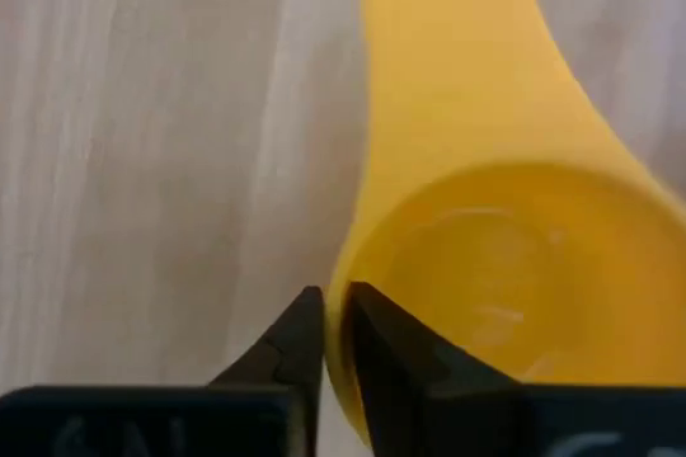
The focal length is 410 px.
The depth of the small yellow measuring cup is 4.2 in.
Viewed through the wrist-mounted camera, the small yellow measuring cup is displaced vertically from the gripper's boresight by 0.6 in up.
